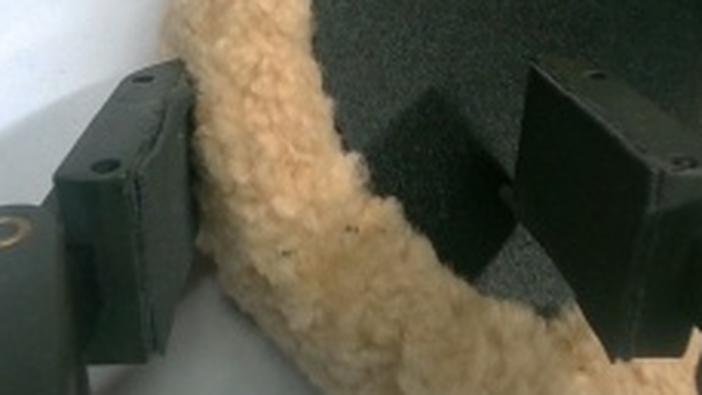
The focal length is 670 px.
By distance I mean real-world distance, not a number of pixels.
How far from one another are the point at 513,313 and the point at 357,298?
0.070ft

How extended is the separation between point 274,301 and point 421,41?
1.86 inches

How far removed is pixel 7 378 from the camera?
0.051m

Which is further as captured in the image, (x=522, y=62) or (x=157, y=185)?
(x=522, y=62)

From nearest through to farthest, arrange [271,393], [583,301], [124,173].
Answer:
[124,173] → [583,301] → [271,393]

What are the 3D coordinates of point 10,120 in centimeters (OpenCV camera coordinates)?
(-5.3, -1.2, 10.0)

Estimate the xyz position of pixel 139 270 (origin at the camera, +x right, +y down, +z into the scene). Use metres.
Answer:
(-0.022, 0.008, 0.069)

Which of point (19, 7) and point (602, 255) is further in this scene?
point (19, 7)

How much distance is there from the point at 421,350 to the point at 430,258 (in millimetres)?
13

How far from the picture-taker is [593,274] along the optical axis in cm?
8.5

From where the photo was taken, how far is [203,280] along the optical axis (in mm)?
107

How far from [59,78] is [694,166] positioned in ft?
0.301

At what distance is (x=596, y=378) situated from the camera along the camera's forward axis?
0.310 ft

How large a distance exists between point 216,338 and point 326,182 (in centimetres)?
3.3

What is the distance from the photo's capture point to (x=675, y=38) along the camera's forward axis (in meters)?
0.132

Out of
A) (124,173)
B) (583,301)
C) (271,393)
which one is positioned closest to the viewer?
(124,173)

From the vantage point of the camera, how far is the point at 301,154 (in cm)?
9.0

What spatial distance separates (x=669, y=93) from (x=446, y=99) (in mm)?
52

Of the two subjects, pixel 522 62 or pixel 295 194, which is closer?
pixel 295 194

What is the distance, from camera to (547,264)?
10.2 centimetres

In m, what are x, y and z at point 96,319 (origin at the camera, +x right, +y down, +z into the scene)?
(-0.027, 0.013, 0.071)

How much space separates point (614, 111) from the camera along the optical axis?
8.4 centimetres

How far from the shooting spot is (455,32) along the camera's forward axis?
0.345 ft
